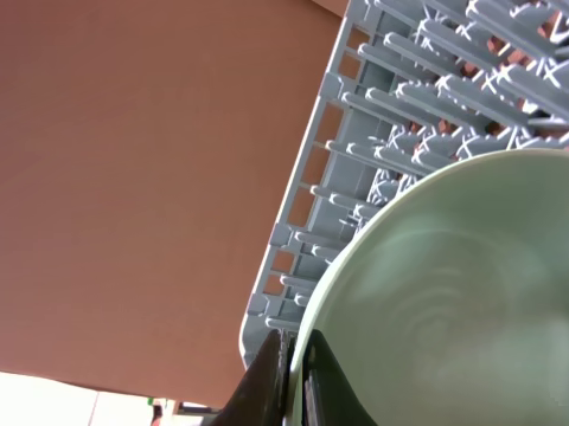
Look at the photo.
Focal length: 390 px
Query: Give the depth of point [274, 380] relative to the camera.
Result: 67 millimetres
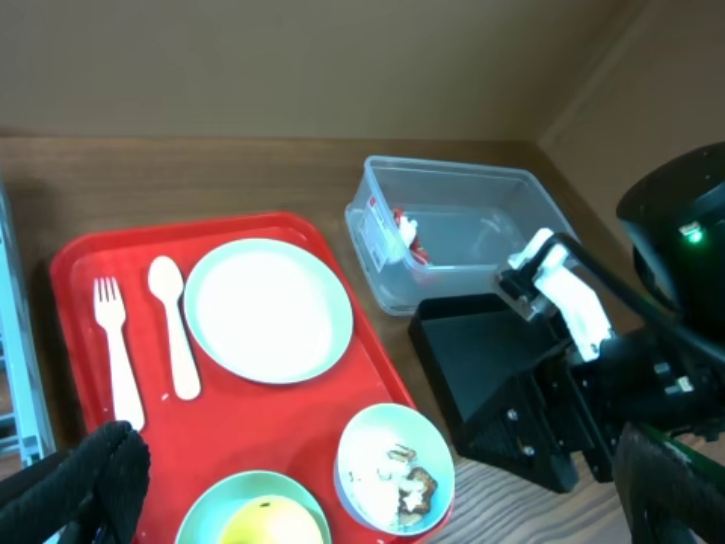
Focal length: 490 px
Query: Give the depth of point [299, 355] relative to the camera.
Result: 531 millimetres
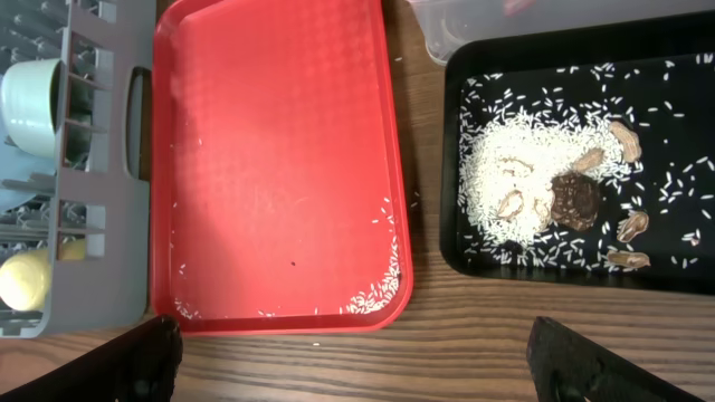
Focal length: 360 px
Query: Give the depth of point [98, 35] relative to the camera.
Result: 416 millimetres
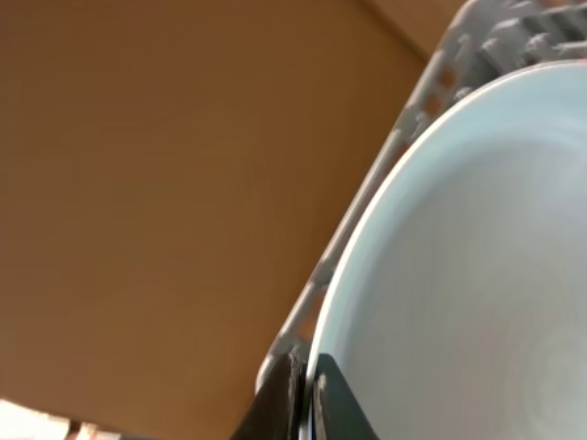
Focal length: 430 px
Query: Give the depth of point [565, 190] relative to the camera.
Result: 147 millimetres
